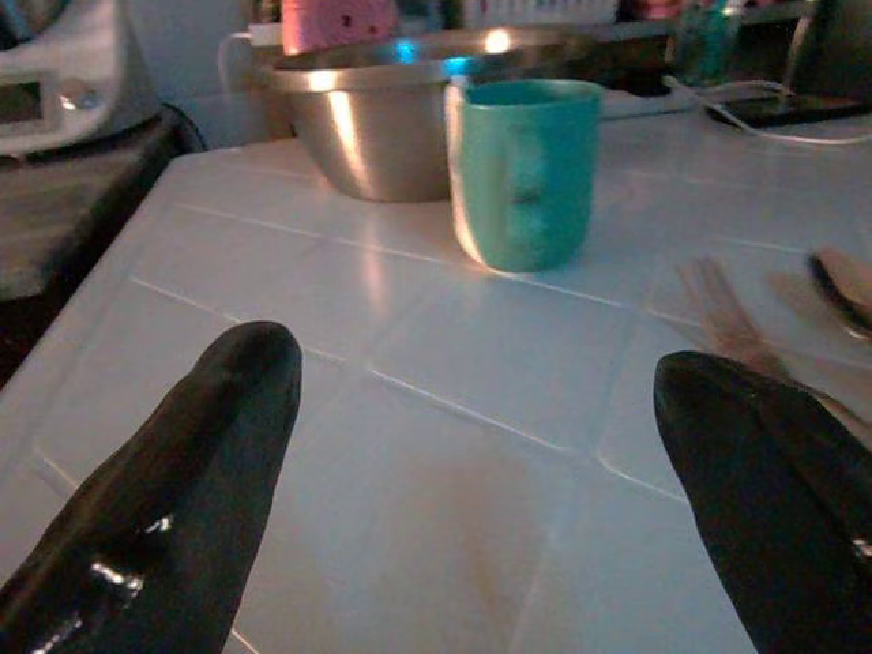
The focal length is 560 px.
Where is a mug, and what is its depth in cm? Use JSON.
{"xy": [526, 170], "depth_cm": 25.6}
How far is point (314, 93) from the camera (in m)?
0.368
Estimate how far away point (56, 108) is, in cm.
64.8
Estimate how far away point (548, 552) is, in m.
0.164
